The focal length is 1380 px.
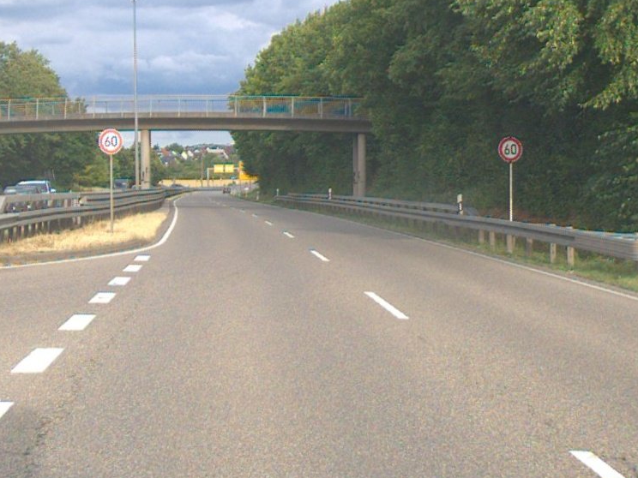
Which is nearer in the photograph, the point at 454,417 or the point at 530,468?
the point at 530,468

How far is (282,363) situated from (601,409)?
300 cm

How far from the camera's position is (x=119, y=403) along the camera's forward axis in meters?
9.38

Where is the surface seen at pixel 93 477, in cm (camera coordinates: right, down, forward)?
(-116, 117, 717)

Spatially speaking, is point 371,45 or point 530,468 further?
point 371,45

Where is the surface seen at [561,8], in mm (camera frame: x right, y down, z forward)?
(4668, -4232, 26750)

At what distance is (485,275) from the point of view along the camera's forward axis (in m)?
23.1

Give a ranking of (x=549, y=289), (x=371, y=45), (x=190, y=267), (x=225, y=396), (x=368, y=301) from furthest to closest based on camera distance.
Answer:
(x=371, y=45), (x=190, y=267), (x=549, y=289), (x=368, y=301), (x=225, y=396)

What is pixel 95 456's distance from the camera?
764 cm

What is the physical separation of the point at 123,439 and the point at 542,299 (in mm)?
11176

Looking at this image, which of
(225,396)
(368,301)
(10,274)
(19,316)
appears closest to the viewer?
(225,396)

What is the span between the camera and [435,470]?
746 cm

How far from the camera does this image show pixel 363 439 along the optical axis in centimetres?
830

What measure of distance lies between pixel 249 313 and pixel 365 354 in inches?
154

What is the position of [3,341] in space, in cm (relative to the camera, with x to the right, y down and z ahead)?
(-296, 92, 1297)

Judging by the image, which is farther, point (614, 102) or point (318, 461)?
point (614, 102)

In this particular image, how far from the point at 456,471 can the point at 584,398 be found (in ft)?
9.33

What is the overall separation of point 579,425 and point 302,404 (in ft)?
6.17

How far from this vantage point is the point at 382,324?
15.2 m

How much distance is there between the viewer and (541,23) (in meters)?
27.2

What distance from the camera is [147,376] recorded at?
10.7m

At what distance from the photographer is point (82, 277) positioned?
68.6 feet

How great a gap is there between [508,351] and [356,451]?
5.09 m
